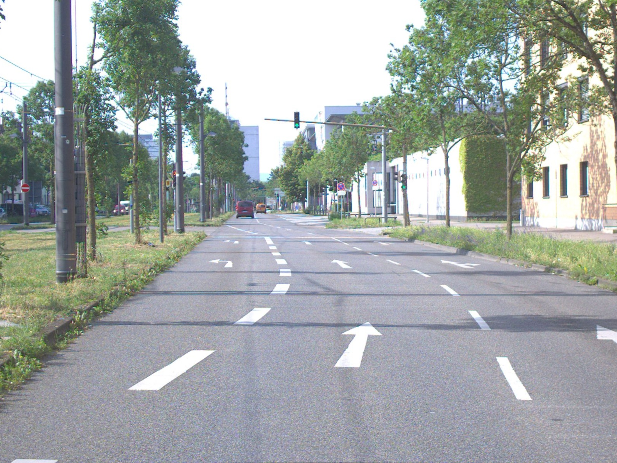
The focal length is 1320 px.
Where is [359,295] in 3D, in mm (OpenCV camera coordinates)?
(898, 1105, 23078)

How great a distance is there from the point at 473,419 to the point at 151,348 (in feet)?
18.0

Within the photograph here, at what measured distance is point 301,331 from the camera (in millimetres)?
16381

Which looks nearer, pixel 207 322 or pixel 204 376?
pixel 204 376

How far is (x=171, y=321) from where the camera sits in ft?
57.8

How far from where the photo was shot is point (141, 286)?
2272cm

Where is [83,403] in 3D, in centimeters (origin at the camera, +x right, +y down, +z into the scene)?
(-176, 134, 1040)

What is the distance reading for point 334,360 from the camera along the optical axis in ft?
43.8

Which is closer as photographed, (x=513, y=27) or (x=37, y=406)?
(x=37, y=406)

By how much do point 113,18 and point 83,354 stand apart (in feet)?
55.7

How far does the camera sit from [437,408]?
34.1 feet

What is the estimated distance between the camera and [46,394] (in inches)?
428

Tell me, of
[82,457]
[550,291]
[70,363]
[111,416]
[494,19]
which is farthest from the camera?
[494,19]

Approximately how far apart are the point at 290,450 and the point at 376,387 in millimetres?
3107

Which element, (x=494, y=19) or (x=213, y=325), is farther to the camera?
(x=494, y=19)

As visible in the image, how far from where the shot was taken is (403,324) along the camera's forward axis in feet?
58.4

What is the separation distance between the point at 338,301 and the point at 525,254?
602 inches

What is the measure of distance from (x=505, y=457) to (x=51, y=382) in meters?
4.86

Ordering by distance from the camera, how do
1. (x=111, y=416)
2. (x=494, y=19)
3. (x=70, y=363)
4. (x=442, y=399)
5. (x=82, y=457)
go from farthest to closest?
(x=494, y=19), (x=70, y=363), (x=442, y=399), (x=111, y=416), (x=82, y=457)

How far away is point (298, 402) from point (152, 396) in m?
1.20

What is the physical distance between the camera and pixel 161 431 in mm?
9113

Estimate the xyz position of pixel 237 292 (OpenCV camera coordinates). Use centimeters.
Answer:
(-127, 109, 2371)

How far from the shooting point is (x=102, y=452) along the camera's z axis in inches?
326
